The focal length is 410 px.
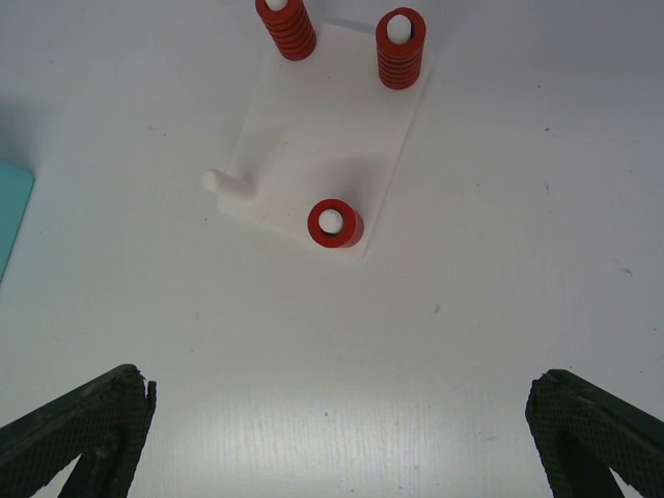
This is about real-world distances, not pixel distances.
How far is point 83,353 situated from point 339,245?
250 millimetres

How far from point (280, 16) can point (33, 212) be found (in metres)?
0.273

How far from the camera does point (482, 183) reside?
293 millimetres

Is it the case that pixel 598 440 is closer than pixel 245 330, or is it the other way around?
pixel 598 440

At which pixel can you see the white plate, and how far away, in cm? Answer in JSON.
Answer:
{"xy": [311, 135], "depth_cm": 30.9}

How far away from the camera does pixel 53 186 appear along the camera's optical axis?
1.141ft

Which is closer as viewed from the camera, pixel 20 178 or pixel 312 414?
pixel 312 414

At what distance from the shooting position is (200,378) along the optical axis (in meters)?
0.323

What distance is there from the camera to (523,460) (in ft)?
0.934

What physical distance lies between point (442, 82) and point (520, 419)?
250mm

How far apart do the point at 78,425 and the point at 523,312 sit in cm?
28.2

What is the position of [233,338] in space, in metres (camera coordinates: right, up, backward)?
(-0.079, -0.069, -0.320)

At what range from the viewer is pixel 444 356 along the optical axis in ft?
0.966

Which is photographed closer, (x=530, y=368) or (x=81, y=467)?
(x=81, y=467)

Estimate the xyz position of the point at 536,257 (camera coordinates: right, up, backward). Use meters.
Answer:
(0.144, -0.005, -0.287)

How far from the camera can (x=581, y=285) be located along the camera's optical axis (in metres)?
0.282

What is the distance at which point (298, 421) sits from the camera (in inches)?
12.21

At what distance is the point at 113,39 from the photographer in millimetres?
342
